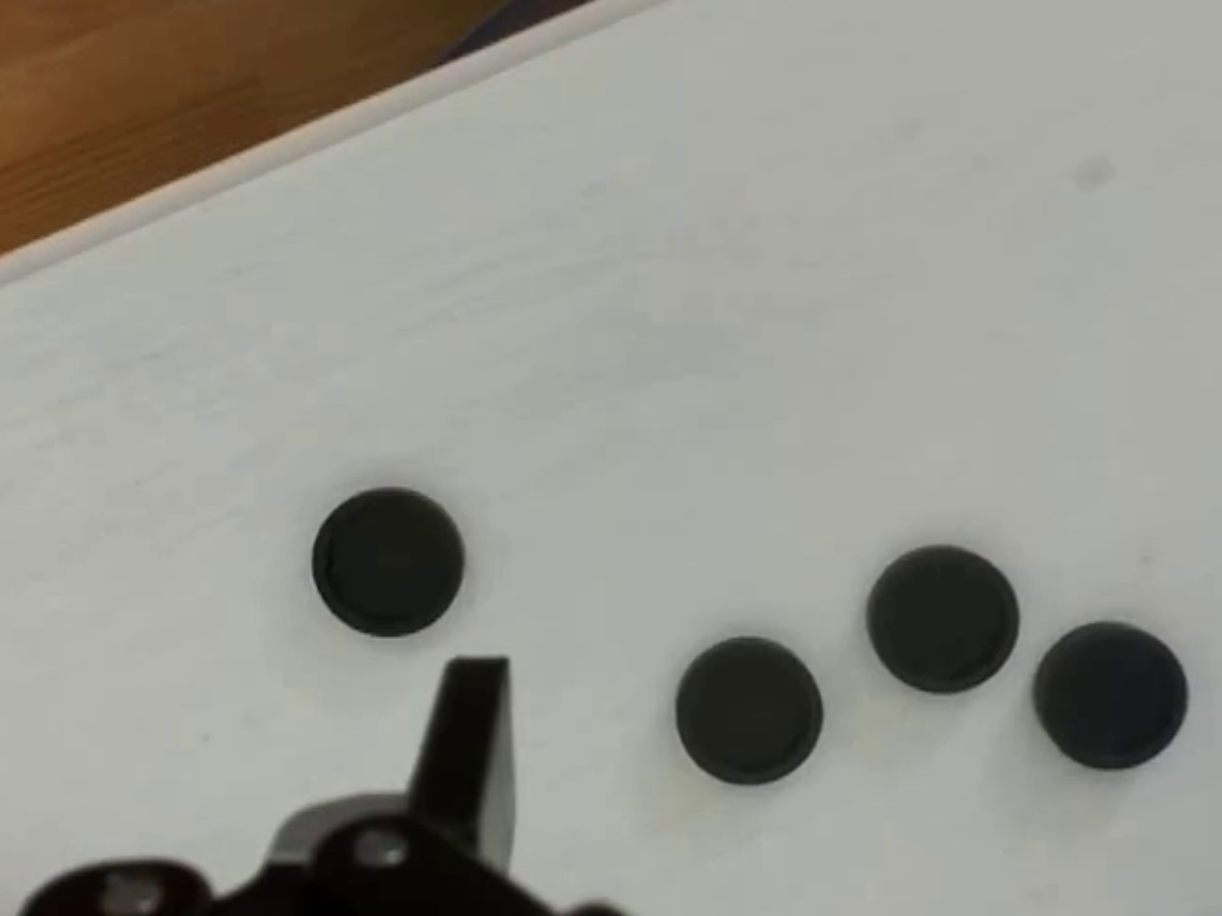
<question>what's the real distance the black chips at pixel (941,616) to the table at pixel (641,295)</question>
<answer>In the real scene, the black chips and the table are separated by 3.6 inches, point to point.</answer>
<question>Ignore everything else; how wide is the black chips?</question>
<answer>The black chips measure 1.2 inches across.</answer>
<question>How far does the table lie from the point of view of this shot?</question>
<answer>As far as I can tell, the table is 11.2 inches from the camera.</answer>
